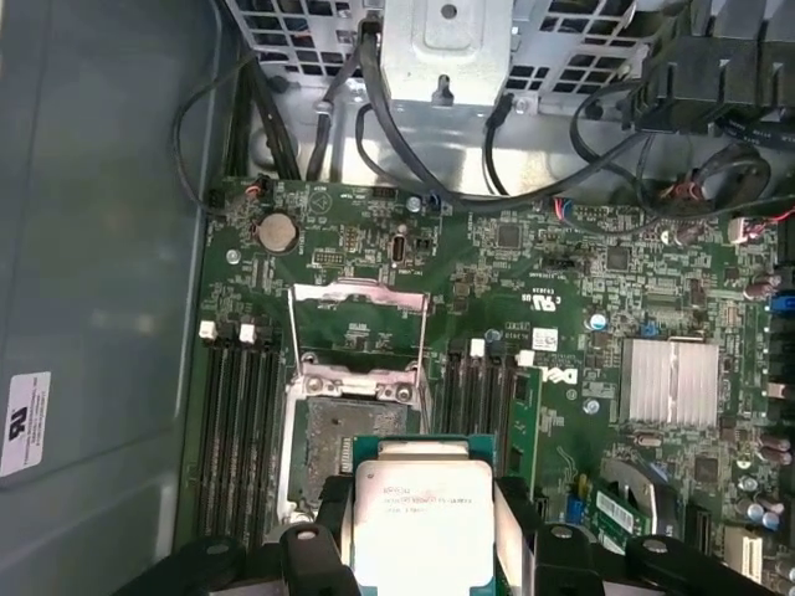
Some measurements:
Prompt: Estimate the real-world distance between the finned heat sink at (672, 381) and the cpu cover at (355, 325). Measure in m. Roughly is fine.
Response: 0.16

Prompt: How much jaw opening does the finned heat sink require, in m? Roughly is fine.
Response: 0.05

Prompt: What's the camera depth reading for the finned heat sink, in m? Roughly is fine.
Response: 0.25

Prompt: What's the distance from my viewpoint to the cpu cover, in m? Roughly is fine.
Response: 0.26

